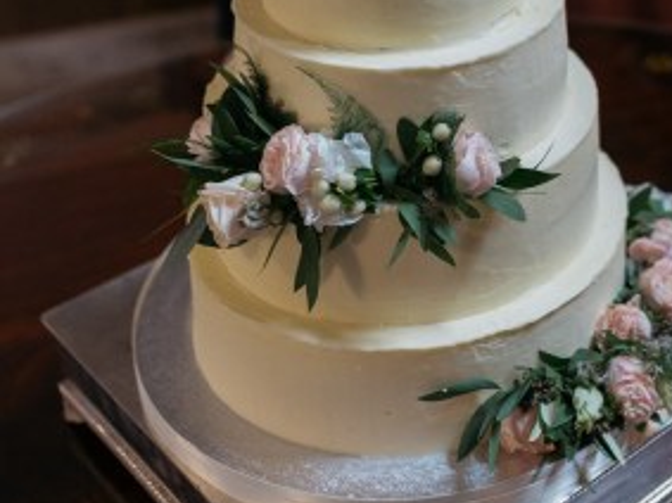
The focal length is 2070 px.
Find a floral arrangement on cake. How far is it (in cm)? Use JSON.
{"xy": [336, 174], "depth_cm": 110.3}
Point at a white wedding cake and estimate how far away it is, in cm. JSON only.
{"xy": [414, 150], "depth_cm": 111.2}
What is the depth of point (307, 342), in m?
1.139
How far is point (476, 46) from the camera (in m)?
1.124
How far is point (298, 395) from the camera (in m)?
1.156
